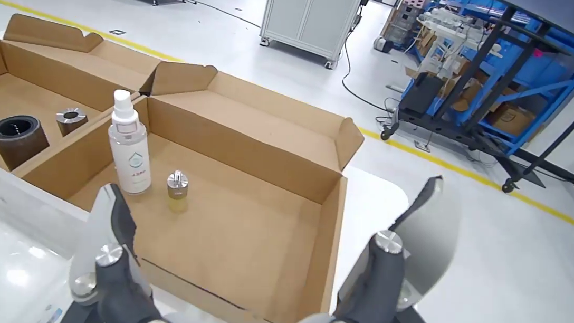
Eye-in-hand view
| the small white spray bottle breadth | 3.9 cm. |
| Euclidean distance the brown cardboard box seen at x=251, y=252 to the small white spray bottle seen at x=127, y=133 | 19.8 cm. |
| lens-to-brown cardboard box seen at x=251, y=252 distance | 31.2 cm. |
